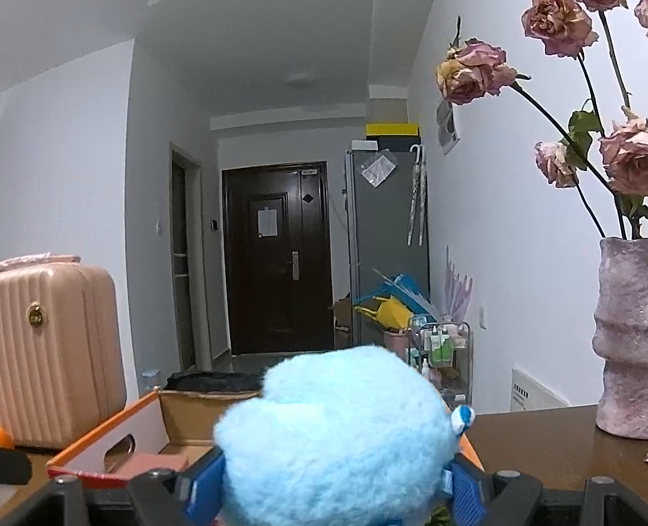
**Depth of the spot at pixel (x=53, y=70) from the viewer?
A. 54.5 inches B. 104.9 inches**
B

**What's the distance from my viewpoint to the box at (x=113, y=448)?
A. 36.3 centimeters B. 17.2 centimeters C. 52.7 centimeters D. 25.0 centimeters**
A

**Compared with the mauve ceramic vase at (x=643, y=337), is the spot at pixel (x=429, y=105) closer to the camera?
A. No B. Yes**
A

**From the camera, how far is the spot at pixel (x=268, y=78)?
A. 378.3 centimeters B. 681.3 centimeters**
A

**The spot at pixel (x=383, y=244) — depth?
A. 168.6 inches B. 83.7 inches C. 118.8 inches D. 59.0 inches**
C

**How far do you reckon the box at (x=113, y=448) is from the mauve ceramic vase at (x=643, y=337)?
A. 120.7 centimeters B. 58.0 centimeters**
B

